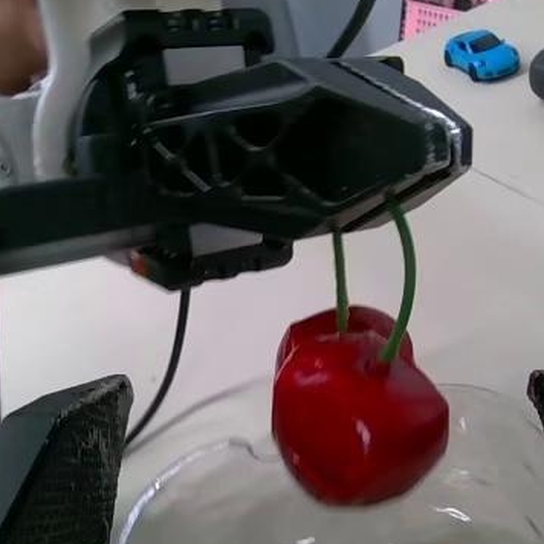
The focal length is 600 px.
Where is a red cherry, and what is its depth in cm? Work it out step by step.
Position in the image: (358, 420)
Endpoints: (289, 357), (415, 483)
Size in pixels = sqrt((415 - 289)^2 + (483 - 357)^2) = 178 px
Physical size ≈ 2.8 cm
Distance from the camera = focal length * physical size / size in pixels = 600 * 2.8 / 178 = 9.4 cm
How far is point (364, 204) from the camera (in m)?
0.088
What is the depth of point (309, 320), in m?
0.106
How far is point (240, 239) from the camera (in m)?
0.141
